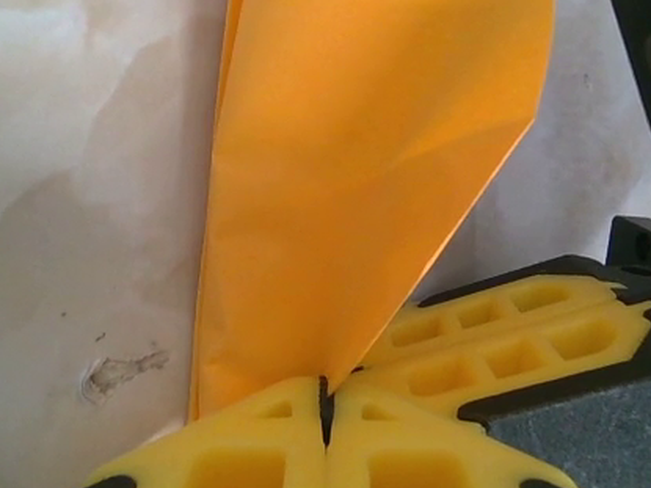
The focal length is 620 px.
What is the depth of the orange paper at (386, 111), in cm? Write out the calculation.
Real size ~ 4.6 cm
Endpoints: (219, 96), (527, 125)
Apparent size = sqrt((527 - 219)**2 + (125 - 96)**2) = 309 px
Distance = focal length * real size / apparent size = 620 * 4.6 / 309 = 9.2 cm
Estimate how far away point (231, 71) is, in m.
0.092
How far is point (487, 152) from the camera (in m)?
0.091
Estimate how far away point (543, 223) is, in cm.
17.3
